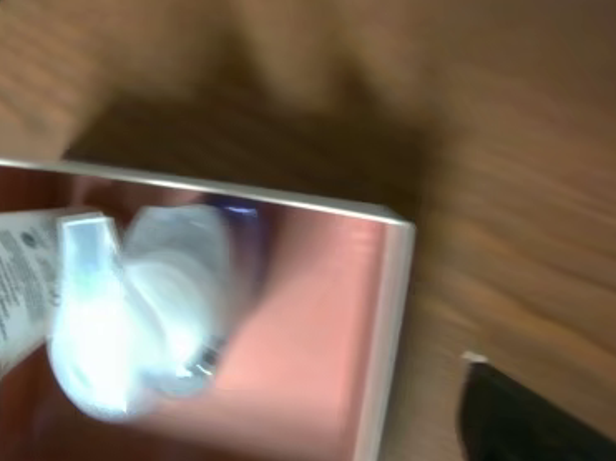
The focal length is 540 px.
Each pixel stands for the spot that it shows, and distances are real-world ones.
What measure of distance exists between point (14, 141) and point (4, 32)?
67 mm

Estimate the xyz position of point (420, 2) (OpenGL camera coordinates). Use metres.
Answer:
(0.059, 0.121, -0.291)

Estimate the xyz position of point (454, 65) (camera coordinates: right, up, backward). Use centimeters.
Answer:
(7.6, 8.7, -29.5)

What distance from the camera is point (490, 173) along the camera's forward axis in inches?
11.85

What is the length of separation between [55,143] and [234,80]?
0.115m

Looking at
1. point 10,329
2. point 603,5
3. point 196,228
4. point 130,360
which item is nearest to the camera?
point 130,360

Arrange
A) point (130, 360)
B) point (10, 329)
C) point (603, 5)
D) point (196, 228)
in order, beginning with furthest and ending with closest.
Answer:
1. point (603, 5)
2. point (196, 228)
3. point (10, 329)
4. point (130, 360)

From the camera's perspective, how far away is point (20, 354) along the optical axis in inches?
7.41

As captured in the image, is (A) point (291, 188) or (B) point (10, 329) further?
(A) point (291, 188)

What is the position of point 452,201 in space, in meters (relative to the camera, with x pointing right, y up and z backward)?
(0.076, 0.016, -0.303)

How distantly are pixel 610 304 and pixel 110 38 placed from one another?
0.308 meters

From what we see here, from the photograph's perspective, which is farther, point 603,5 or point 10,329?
point 603,5

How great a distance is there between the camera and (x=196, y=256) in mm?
204

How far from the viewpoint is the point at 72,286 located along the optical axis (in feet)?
0.506

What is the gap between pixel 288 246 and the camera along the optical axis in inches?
12.05

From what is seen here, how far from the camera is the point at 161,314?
176 millimetres

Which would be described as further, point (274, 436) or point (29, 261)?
point (274, 436)

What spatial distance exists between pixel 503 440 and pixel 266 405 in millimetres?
246

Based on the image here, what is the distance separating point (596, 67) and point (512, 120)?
0.047m

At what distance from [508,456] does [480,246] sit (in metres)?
0.228

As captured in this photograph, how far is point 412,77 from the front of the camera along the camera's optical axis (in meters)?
0.296

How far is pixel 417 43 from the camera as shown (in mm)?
294

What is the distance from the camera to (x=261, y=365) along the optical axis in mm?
315
